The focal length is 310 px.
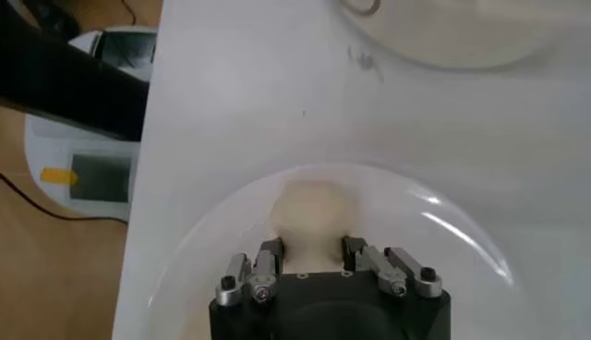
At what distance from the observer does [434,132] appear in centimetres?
29.7

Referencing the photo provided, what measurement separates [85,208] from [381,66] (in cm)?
83.7

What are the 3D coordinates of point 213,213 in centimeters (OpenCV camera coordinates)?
(-7.2, 3.2, 25.9)

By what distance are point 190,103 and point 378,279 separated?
24.3cm

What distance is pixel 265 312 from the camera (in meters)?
0.138

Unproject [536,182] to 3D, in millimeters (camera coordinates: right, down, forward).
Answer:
(228, 6, 287)

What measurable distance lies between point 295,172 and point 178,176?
113mm

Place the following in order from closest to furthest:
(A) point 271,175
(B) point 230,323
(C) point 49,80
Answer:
(B) point 230,323 → (A) point 271,175 → (C) point 49,80

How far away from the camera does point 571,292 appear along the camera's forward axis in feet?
0.882

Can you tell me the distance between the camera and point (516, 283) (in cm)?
25.3

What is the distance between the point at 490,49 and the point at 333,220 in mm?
241

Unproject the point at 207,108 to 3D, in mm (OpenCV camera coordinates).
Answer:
(-90, -67, 302)

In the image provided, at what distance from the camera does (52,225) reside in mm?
1007

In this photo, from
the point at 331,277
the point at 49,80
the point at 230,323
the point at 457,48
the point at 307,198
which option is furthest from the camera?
the point at 49,80

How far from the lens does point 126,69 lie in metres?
0.923

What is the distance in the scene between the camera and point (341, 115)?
11.83 inches

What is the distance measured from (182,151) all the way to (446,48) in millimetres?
278

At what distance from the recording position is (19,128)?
106.5 centimetres

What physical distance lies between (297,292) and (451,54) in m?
0.277

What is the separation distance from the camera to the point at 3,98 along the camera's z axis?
0.559 m

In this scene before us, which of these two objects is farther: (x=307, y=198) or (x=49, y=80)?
(x=49, y=80)

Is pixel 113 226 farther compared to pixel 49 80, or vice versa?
pixel 113 226

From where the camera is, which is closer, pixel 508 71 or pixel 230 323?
pixel 230 323
